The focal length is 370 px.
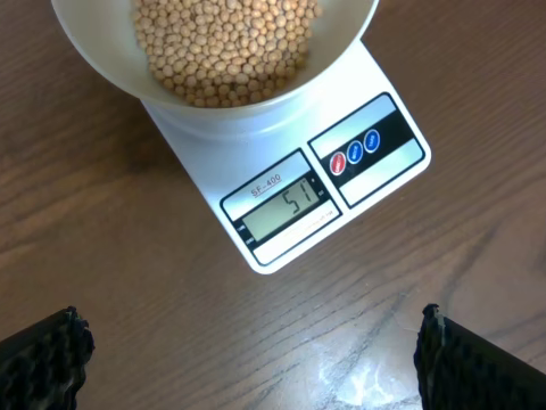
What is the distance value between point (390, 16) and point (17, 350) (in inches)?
12.26

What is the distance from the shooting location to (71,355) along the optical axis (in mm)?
93

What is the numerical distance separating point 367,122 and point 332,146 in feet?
0.098

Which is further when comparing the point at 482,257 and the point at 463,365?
the point at 482,257

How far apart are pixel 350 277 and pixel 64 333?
0.696 feet

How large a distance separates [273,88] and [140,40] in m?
0.089

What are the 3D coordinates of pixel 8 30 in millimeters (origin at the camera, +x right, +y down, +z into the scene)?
(-203, -134, 271)

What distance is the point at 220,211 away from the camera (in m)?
0.249

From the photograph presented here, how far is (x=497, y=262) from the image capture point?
0.277 meters

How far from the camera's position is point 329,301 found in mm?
269

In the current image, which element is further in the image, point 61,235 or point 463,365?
point 61,235

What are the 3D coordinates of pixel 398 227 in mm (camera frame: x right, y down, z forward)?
(92, 16, 275)

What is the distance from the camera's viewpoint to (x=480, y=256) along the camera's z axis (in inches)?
10.90

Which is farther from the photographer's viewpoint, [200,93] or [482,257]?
[482,257]

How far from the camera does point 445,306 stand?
273mm

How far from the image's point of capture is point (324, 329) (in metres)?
0.267

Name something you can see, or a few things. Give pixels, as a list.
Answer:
- bowl (220,103)

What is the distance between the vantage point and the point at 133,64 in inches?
8.72
